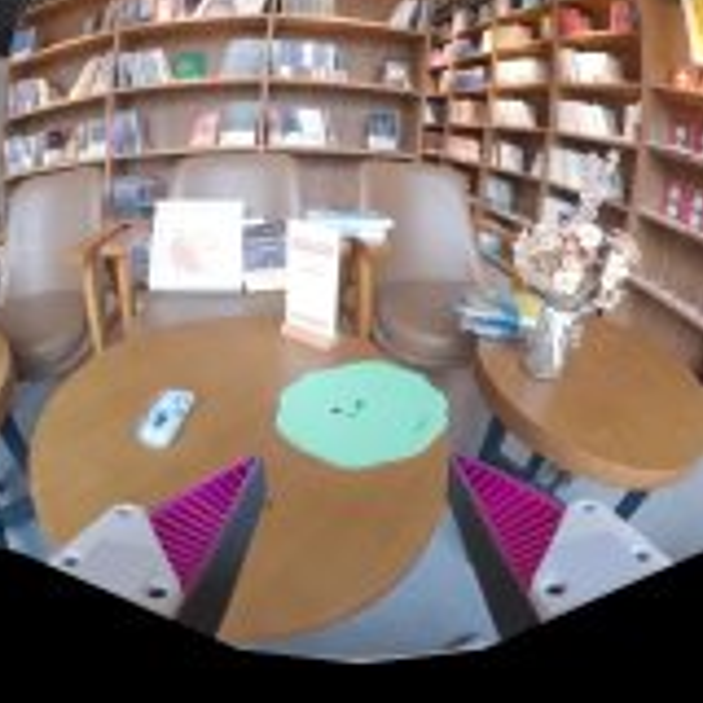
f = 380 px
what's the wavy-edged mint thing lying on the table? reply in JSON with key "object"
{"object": "mat"}

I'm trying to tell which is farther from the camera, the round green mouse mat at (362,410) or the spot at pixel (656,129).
spot at pixel (656,129)

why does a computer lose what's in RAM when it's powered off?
RAM is volatile memory, so it needs constant power to hold its data.

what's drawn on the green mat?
A small simple face

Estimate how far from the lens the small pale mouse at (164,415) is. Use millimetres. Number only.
473

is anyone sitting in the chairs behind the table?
No, they're unoccupied

